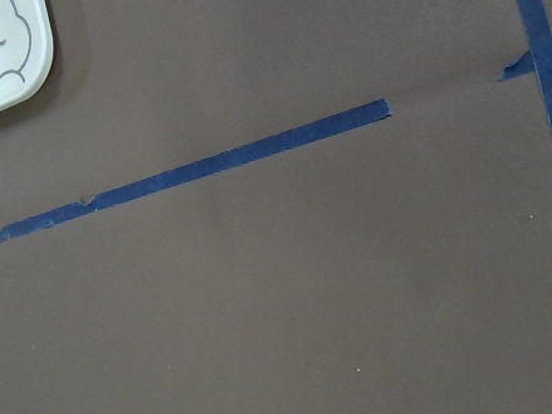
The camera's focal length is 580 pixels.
Q1. Distance to pixel (37, 196) exceeds distance to pixel (353, 340) by how much, in centimeters? No need to be exact. Spell it out.
A1. eight centimetres

Q2. which of pixel (379, 146) and pixel (48, 151) does the camera see from farther away
A2. pixel (48, 151)

Q3. Which object lies further away from the lens, pixel (223, 374) or pixel (434, 269)?
A3. pixel (223, 374)

Q4. Less than 70 centimetres from the camera: is that where pixel (240, 378) is? (Y/N)
A4. Y

Q5. How far is pixel (434, 269) located from pixel (379, 146), in centimeters? No need to be exact. Spell it out.
A5. seven centimetres

Q6. I'd like to know the distance between pixel (240, 378) and pixel (37, 196). Measure in centimeters. No need to be exact. Spell it out.
A6. eighteen centimetres

Q7. Using depth, how far is pixel (353, 340) from pixel (48, 151), in centimeters? No need to be exact. Spell it out.
A7. twenty-two centimetres

